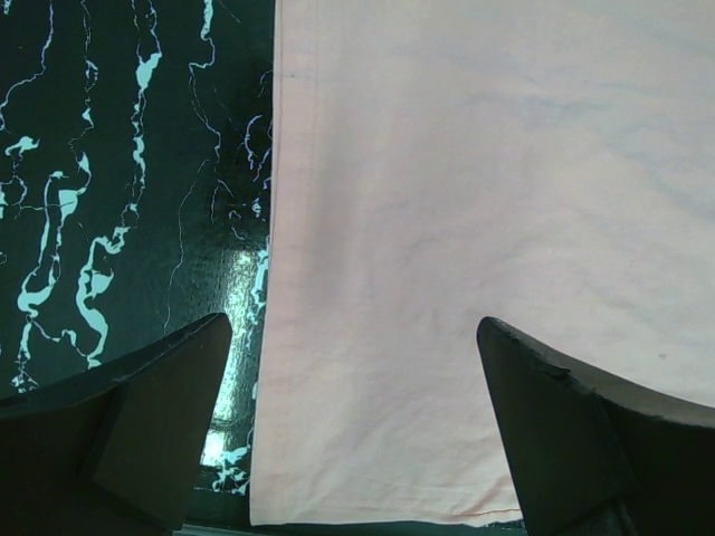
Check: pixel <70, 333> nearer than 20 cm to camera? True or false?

False.

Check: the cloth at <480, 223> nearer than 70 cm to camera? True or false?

True.

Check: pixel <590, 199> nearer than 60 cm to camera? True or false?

True.

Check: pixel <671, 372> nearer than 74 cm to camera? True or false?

True.

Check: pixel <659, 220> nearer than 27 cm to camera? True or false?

False.

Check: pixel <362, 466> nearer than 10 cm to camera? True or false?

False.

